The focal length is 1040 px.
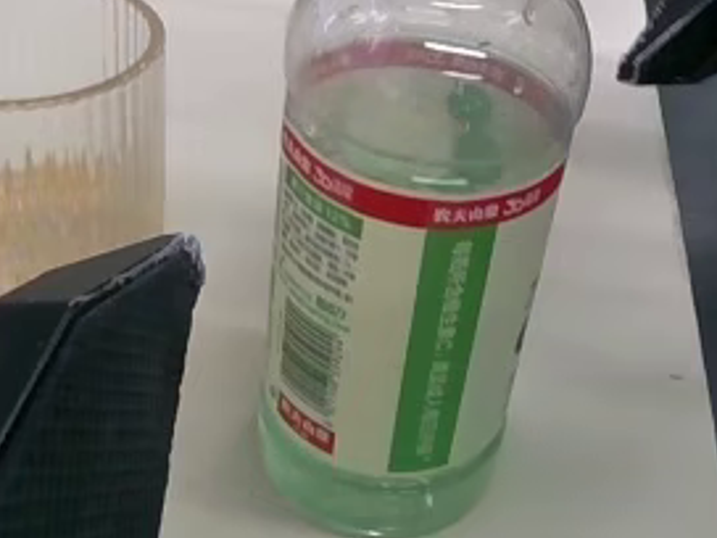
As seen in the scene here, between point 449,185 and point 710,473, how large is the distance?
13.3cm

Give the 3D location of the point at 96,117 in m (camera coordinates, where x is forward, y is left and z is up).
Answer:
(0.231, 0.057, 0.034)

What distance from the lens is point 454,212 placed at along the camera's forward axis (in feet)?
0.66

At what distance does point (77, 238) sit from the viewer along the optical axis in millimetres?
248

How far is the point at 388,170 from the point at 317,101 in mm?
19

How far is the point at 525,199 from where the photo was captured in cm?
20.4

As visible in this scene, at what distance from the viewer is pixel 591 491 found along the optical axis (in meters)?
0.27

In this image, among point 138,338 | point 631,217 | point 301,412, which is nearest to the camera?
point 138,338

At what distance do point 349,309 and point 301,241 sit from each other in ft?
0.06

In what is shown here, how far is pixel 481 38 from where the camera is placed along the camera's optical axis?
0.598 feet

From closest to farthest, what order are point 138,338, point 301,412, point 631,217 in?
point 138,338 < point 301,412 < point 631,217

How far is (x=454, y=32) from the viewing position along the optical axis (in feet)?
0.60

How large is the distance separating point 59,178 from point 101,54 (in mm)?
52

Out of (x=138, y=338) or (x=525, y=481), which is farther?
(x=525, y=481)

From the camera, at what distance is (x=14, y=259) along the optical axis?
24.5 centimetres

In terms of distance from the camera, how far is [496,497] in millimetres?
268

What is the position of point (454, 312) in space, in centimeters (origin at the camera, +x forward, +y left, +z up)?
(21.7, -2.0, -0.9)

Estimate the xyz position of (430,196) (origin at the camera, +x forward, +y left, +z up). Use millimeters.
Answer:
(199, -14, 14)

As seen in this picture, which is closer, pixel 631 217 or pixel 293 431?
pixel 293 431

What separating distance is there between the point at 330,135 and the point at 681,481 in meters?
0.14

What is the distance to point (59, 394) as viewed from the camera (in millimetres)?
71

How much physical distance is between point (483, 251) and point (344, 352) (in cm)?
3.9

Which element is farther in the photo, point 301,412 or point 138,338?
point 301,412
